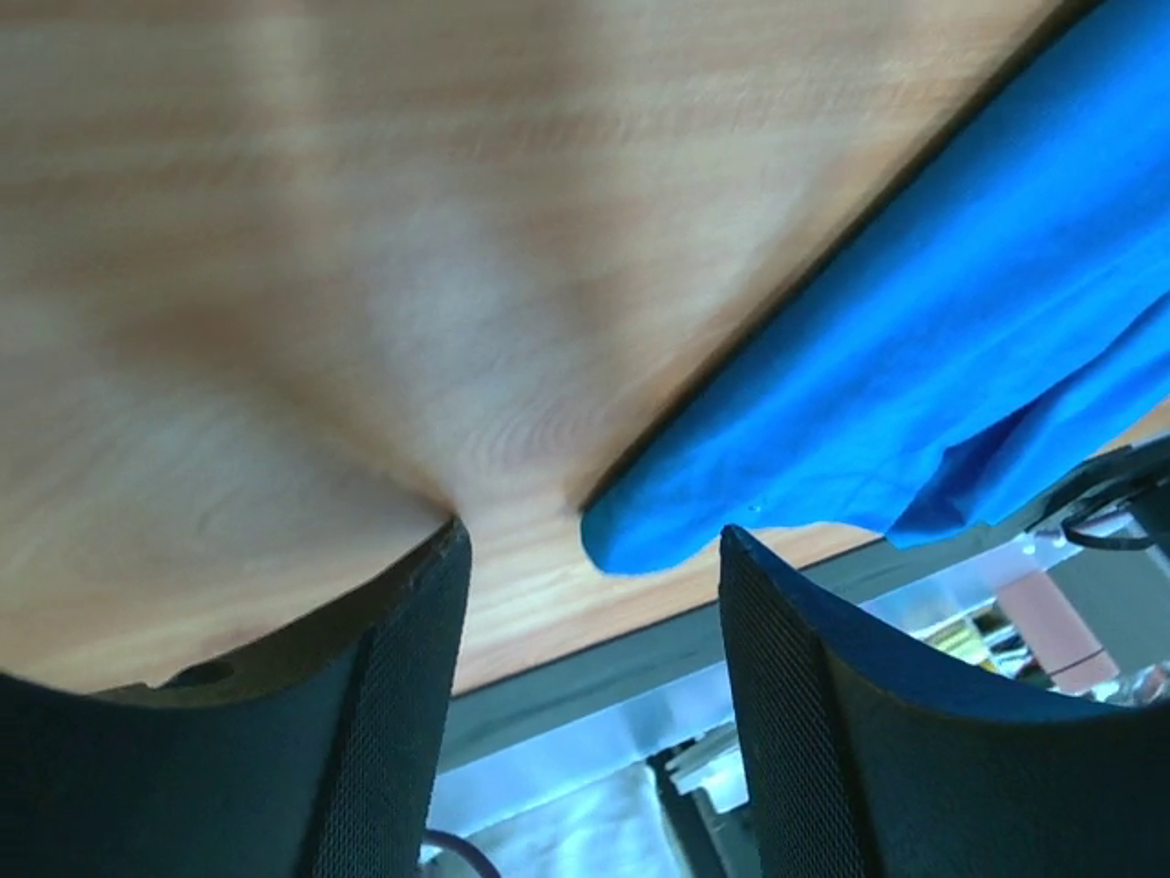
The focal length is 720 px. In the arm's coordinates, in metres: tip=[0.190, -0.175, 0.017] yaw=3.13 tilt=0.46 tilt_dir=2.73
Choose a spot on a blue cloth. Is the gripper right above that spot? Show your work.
Blue cloth: pixel (984, 337)
Going straight down, the gripper lands at: (568, 491)
Gap right in the picture: about 0.083 m
Gap up in the picture: about 0.030 m
Picture right, in the arm's axes = (cos(yaw), sin(yaw)) = (cos(3.13), sin(3.13)) = (-1.000, 0.012)
Picture up, in the arm's axes = (-sin(yaw), cos(yaw)) = (-0.012, -1.000)
Move = gap right * picture right + gap up * picture up = 0.083 * (-1.000, 0.012) + 0.030 * (-0.012, -1.000) = (-0.083, -0.029) m
Goal = tip + move = (0.190, -0.175) + (-0.083, -0.029) = (0.107, -0.204) m
Length of the move = sqrt((-0.083)^2 + (-0.029)^2) = 0.088 m
Lined up (within 0.02 m)? 0.088 >= 0.02, so no
